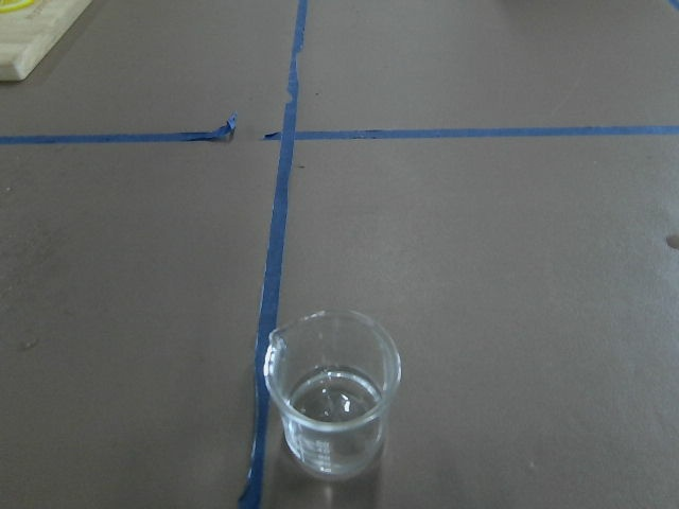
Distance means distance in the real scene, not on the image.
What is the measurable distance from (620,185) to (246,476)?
29.9 cm

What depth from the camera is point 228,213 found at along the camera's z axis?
319 mm

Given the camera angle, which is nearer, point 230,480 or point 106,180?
point 230,480

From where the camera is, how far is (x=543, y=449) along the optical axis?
0.722 feet

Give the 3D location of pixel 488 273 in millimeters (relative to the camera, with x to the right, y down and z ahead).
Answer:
(86, 12, 286)

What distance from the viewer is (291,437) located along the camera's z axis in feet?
0.673

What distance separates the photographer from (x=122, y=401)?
0.235 m

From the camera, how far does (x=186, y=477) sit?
213 mm

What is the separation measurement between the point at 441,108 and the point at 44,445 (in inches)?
13.59

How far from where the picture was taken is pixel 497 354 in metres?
0.251

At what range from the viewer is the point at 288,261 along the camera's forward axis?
0.292 m

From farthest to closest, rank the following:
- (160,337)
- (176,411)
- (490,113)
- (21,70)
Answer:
(21,70) → (490,113) → (160,337) → (176,411)

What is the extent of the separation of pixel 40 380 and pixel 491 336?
230 mm

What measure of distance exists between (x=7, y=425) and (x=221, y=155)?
0.212m

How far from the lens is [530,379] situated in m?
0.242

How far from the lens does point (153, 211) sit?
320mm

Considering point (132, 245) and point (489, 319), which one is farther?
point (132, 245)

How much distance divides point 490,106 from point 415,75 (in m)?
0.074

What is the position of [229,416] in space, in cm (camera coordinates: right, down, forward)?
(-5.2, 7.7, 23.0)

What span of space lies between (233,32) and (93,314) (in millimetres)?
336

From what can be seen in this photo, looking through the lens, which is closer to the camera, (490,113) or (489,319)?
(489,319)

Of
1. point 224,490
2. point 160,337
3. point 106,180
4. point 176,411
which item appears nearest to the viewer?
point 224,490

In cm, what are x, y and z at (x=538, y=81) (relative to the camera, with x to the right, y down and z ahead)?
(17.1, -14.9, 42.4)
